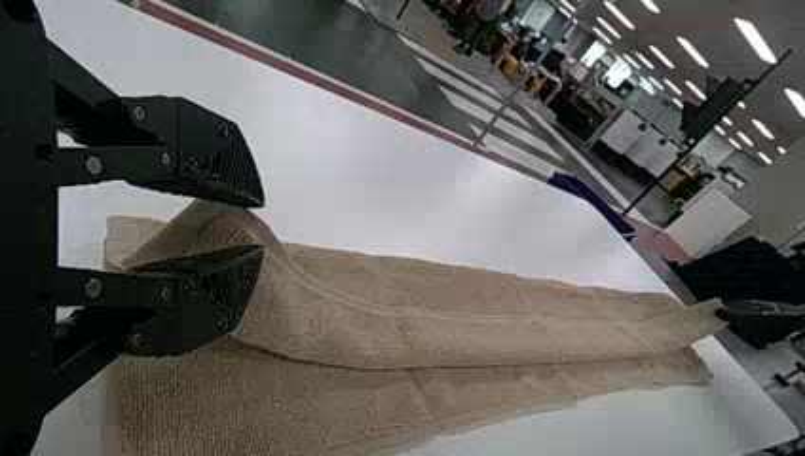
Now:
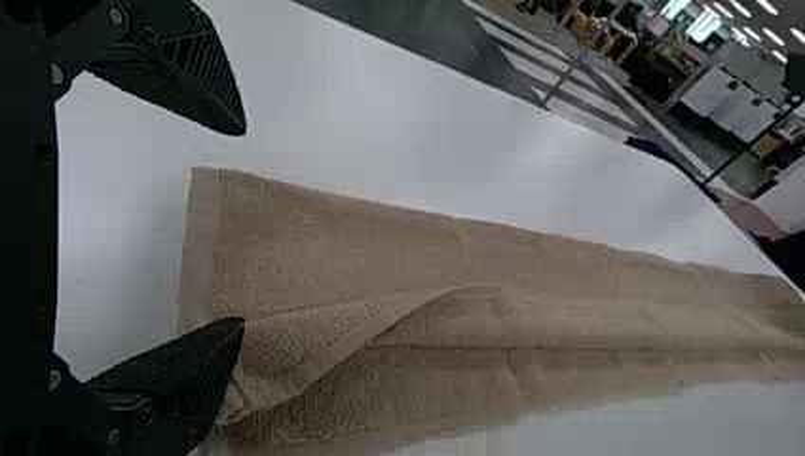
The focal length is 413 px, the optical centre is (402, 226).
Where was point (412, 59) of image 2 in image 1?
[344, 104]
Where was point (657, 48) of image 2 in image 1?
[579, 92]
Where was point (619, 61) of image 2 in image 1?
[547, 102]
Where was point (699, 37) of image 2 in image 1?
[614, 83]
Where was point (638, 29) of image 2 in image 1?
[562, 74]
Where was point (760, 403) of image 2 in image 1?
[643, 410]
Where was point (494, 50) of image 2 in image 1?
[434, 89]
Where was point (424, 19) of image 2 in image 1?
[365, 57]
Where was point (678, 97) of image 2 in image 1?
[598, 136]
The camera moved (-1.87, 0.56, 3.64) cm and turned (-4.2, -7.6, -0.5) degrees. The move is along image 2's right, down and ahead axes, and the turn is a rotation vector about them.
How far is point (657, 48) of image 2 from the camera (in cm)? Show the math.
Match in image 1: (579, 92)
Lens distortion: small
Corrected for the turn = (579, 92) rotated by (4.2, 7.6, 0.5) degrees = (656, 49)
Shift in x = 656 - 657 = -1 px, too small to triangulate
Estimated depth ~ 684.1 cm
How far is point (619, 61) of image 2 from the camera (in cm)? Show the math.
Match in image 1: (547, 102)
Lens distortion: small
Corrected for the turn = (547, 102) rotated by (4.2, 7.6, 0.5) degrees = (618, 61)
Shift in x = 618 - 619 = -1 px, too small to triangulate
Estimated depth ~ 728.5 cm
